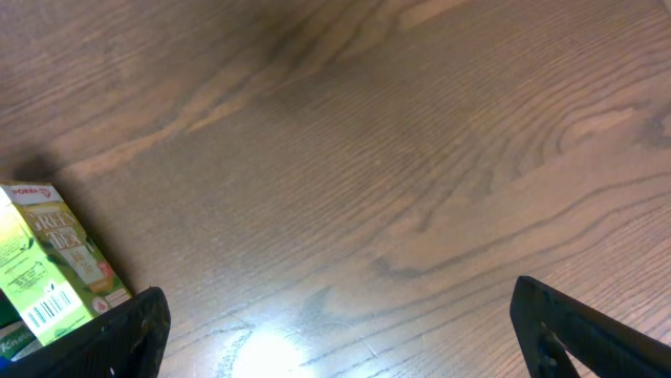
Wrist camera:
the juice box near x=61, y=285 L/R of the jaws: Left
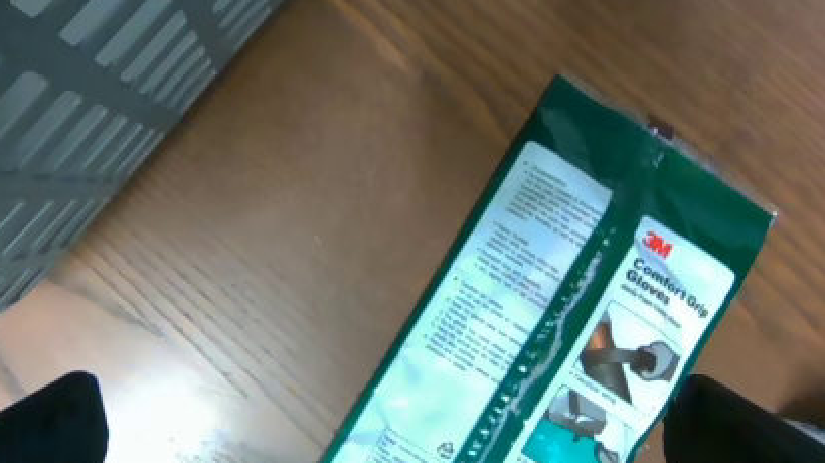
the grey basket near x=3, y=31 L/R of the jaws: Left
